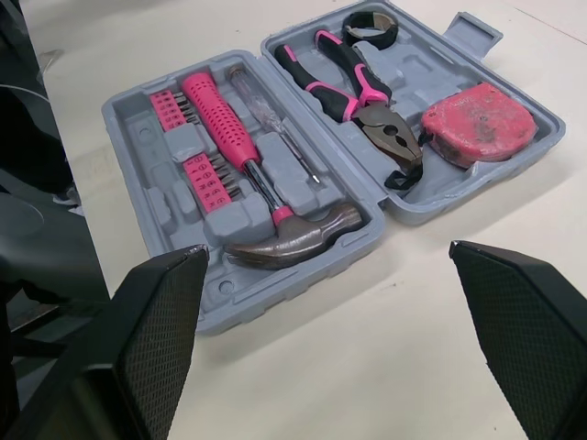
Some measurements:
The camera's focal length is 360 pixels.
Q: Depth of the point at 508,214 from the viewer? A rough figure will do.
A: 21 centimeters
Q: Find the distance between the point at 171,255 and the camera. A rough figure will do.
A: 9 centimeters
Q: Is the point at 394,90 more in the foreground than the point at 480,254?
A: nope
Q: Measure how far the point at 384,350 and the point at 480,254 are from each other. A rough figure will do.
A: 10 centimeters
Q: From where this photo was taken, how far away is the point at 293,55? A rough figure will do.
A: 29 centimeters
